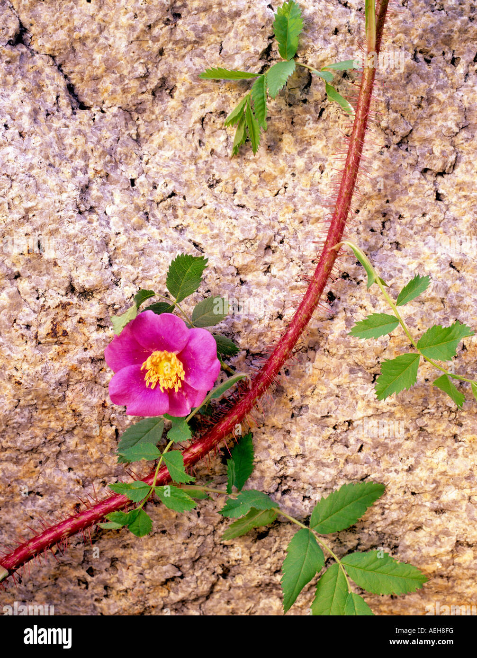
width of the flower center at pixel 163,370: 20 millimetres
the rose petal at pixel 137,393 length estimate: 30 millimetres
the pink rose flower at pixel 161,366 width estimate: 48 millimetres
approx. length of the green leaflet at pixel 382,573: 40 millimetres
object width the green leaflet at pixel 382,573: 19 millimetres
